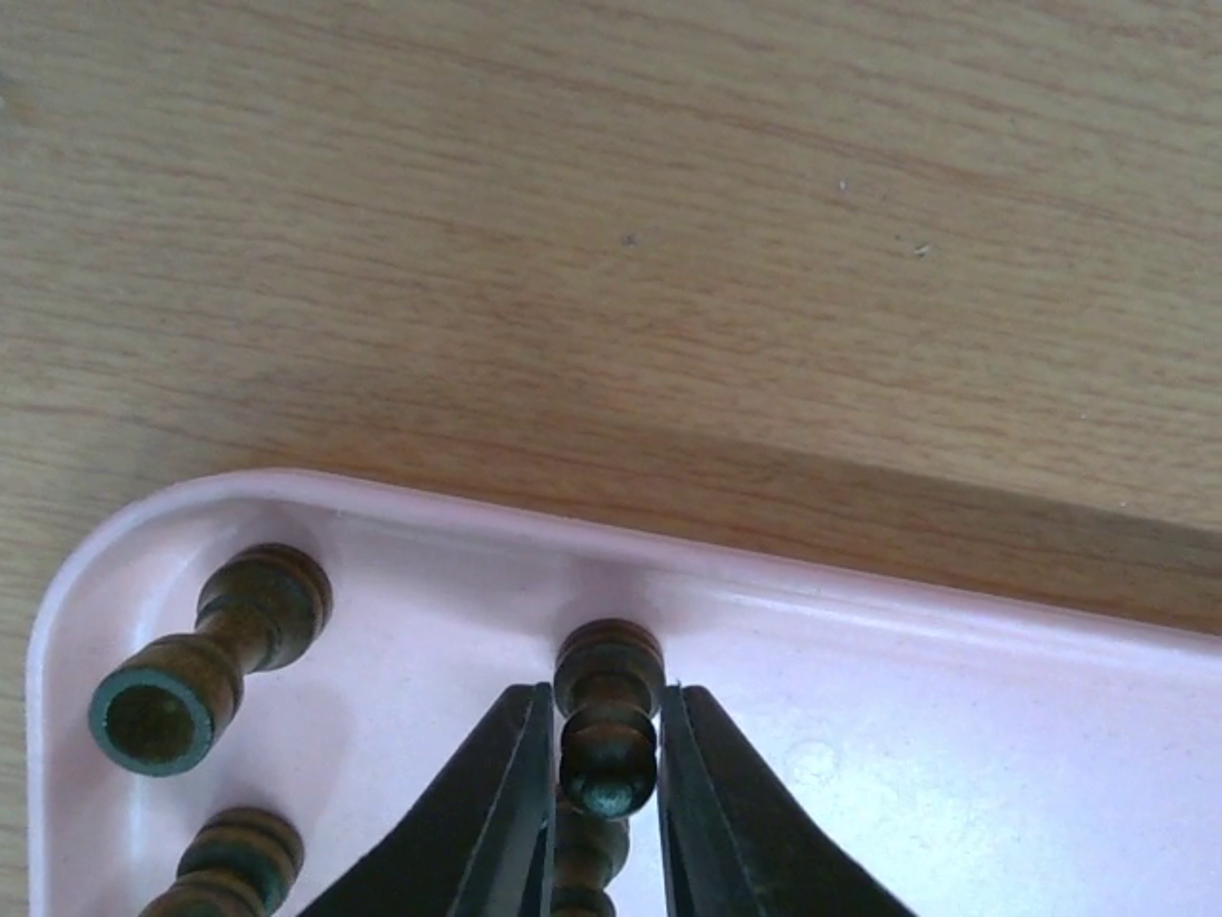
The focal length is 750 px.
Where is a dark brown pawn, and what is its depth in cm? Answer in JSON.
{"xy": [163, 707], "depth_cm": 7.8}
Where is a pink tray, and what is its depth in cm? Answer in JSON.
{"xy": [1007, 755], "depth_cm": 11.3}
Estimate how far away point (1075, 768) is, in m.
0.114
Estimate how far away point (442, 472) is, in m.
0.105
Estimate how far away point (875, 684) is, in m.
0.110
